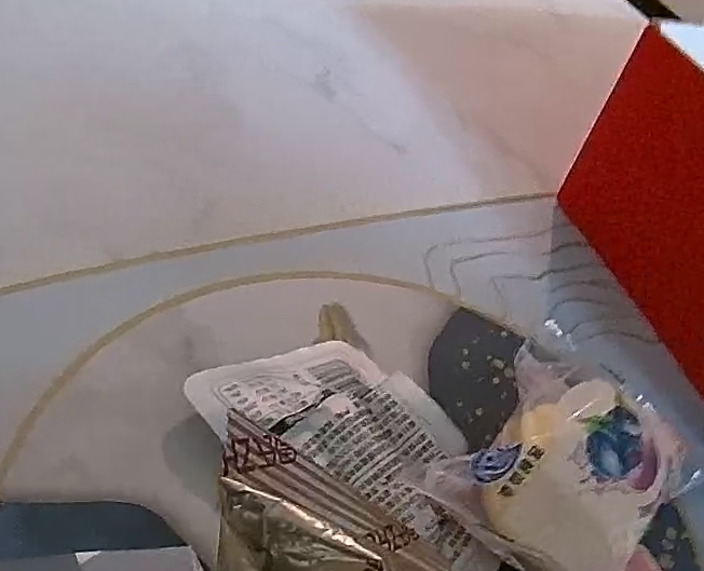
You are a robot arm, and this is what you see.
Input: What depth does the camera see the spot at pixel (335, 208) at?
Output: 13.7 inches
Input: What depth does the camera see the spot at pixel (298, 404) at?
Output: 10.0 inches
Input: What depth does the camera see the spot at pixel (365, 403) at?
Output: 10.3 inches
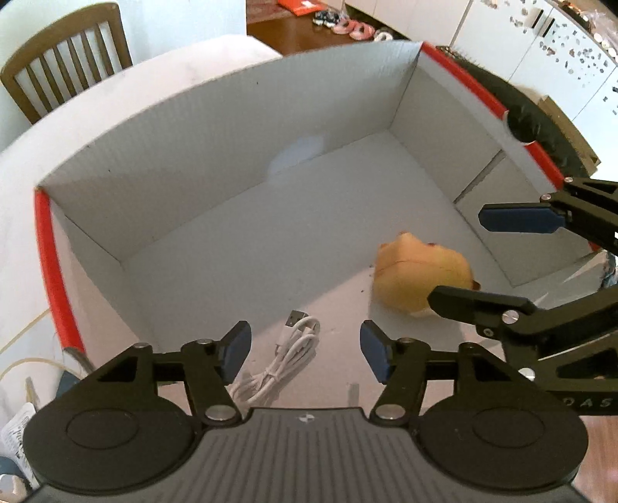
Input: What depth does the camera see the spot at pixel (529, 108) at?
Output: 11.4 inches
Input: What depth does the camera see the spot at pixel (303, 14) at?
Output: 69.2 inches
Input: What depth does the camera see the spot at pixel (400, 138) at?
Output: 10.1 inches
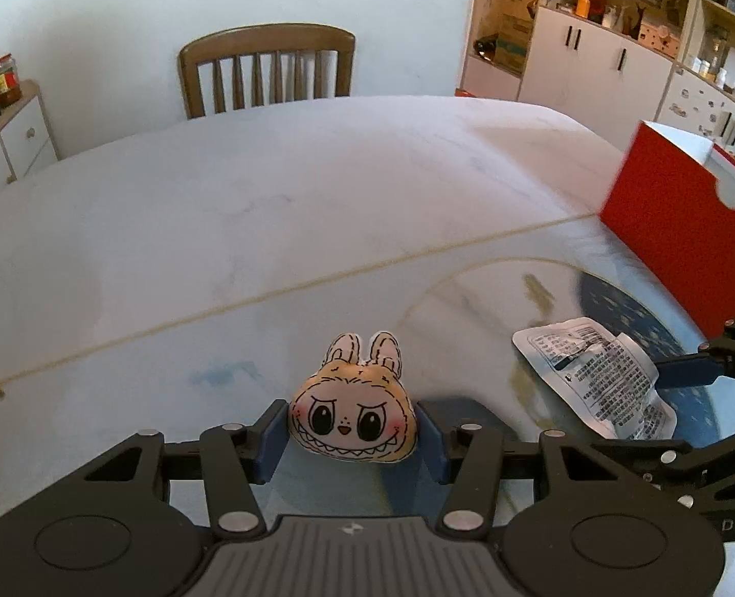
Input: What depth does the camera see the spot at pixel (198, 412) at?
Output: 6.3 inches
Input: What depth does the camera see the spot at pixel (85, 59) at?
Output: 24.3 inches
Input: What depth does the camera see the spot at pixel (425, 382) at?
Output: 7.3 inches
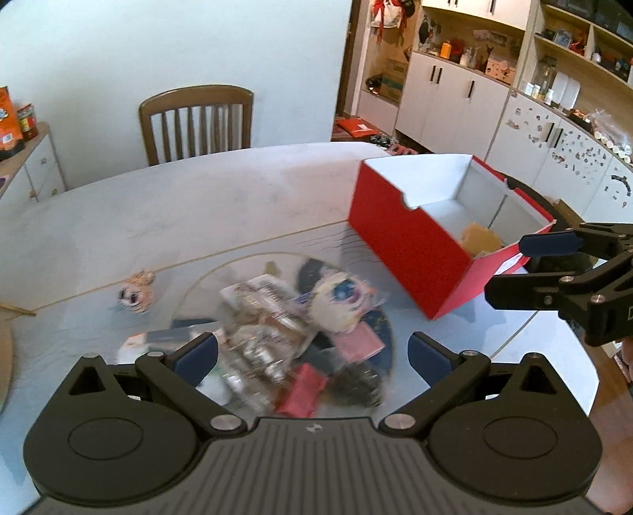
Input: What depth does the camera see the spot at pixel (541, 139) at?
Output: 52.3 inches
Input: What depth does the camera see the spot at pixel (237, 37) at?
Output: 33.7 inches
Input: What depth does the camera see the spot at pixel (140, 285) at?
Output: 11.5 inches
